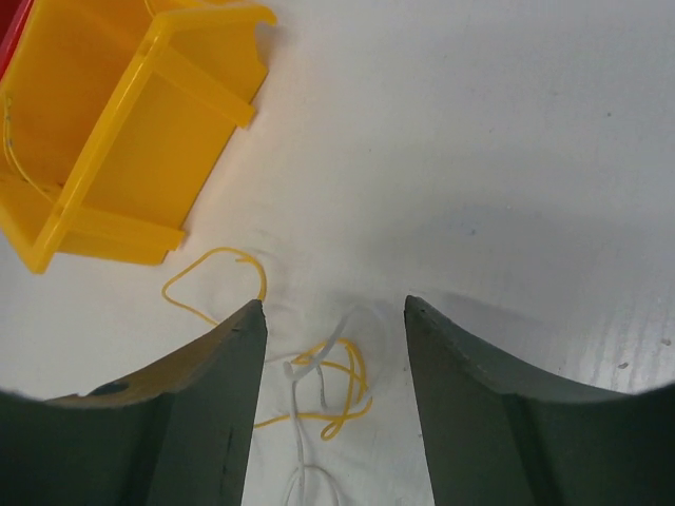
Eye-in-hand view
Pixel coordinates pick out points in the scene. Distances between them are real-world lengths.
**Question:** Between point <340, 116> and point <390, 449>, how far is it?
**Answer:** about 173 millimeters

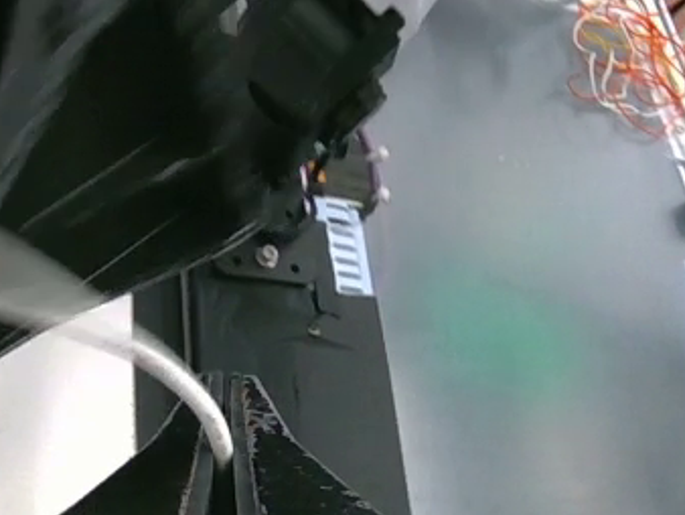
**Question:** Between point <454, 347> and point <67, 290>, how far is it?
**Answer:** about 418 millimeters

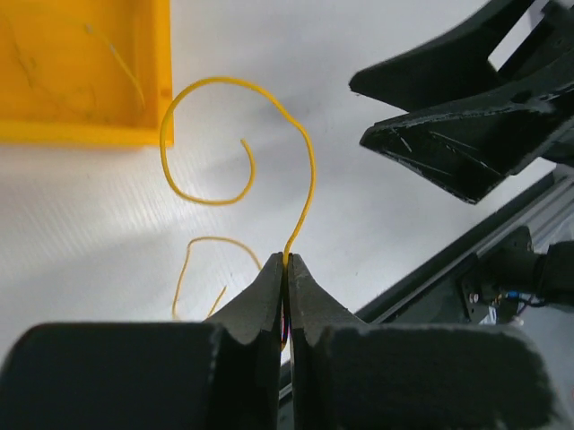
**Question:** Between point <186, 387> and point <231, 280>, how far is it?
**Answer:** about 306 millimeters

